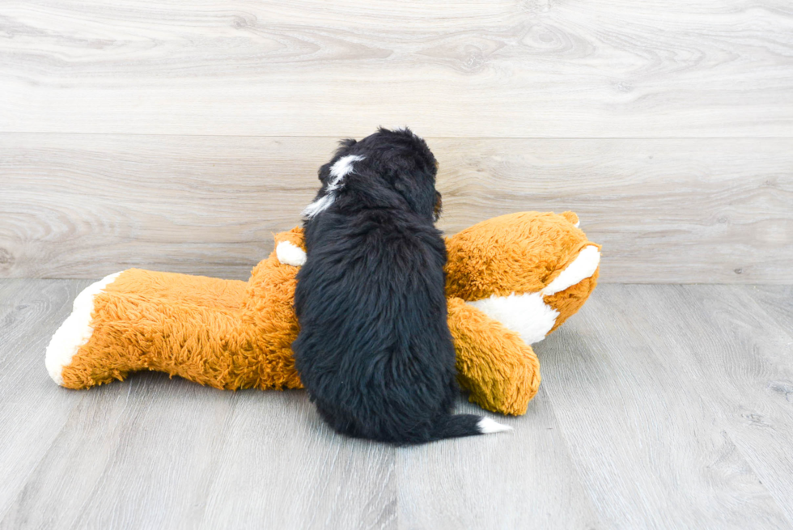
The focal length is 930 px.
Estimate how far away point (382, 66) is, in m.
1.234
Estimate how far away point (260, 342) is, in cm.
102.3
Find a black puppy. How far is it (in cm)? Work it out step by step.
Location: (379, 296)
Edges: (365, 138), (392, 442)
Size in pixels = sqrt((392 - 365)^2 + (442 - 138)^2) = 305 px
True size: about 31.3 cm
Distance = focal length * true size / size in pixels = 930 * 31.3 / 305 = 95.4 cm
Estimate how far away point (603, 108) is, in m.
1.263
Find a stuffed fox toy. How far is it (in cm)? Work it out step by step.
Location: (265, 325)
Edges: (50, 345), (592, 289)
Size in pixels = sqrt((592 - 50)^2 + (345 - 289)^2) = 545 px
True size: about 60.5 cm
Distance = focal length * true size / size in pixels = 930 * 60.5 / 545 = 103.2 cm
